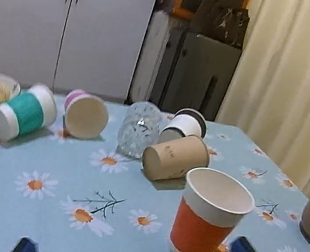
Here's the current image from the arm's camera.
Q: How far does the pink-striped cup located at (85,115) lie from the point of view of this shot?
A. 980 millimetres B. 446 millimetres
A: B
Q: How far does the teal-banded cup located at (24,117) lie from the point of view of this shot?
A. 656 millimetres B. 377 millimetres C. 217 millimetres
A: B
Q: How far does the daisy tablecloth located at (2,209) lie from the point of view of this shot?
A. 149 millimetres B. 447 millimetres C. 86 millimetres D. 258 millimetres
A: D
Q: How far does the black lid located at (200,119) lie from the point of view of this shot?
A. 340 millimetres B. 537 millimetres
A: B
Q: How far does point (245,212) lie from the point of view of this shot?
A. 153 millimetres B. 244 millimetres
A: B
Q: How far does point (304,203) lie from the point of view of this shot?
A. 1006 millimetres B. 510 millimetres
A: B
